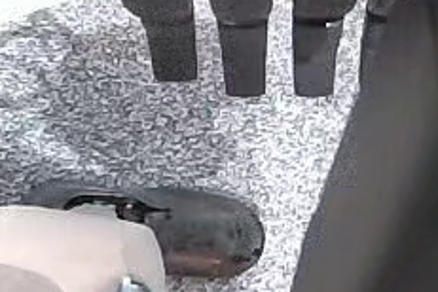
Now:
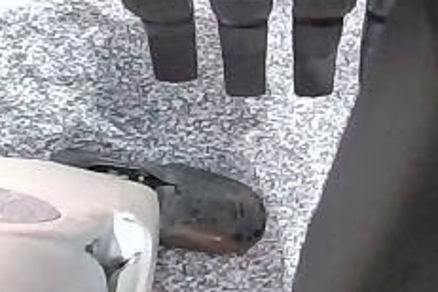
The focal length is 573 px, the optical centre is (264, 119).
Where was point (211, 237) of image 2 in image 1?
[209, 261]
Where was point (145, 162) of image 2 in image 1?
[131, 187]
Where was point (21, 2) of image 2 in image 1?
out of view
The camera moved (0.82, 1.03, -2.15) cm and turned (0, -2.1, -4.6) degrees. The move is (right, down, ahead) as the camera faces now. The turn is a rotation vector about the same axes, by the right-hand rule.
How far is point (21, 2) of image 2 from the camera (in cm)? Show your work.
Same point in image 1: out of view, so can't triangulate
Estimated depth ≈ 48.3 cm
